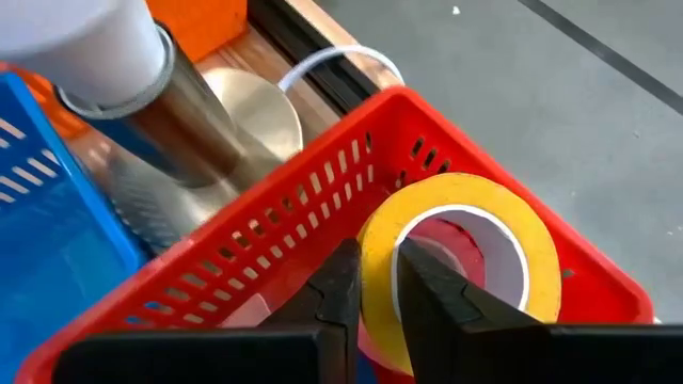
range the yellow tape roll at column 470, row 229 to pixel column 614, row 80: 1540 mm
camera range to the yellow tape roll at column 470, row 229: 115 mm
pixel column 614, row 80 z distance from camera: 1257 mm
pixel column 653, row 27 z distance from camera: 1384 mm
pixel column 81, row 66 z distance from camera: 85 mm
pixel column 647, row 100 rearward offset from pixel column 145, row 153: 1094 mm
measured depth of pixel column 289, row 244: 156 mm
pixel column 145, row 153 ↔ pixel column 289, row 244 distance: 68 mm
